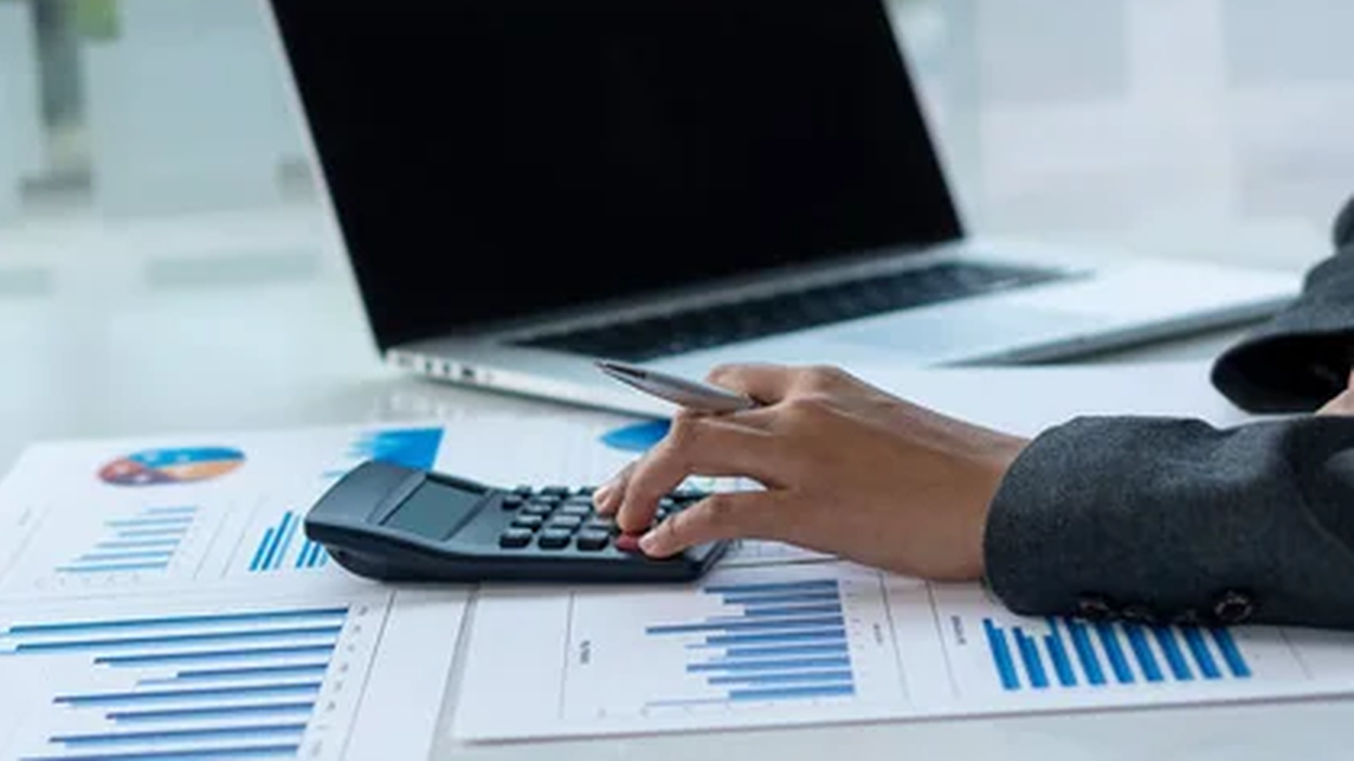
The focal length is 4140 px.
> Of the black calculator at (485, 533) and the laptop, which lies nearer to the camera?
black calculator
> Distance of the laptop keyboard at (784, 314) relative to the black calculator at (485, 533), in metres? A rough figure will do.
0.4
> Does the pen stretch wider than 0.02 m?
Nope.
> The pen is how far from the camera, in metres? A rough figure will do.
1.5
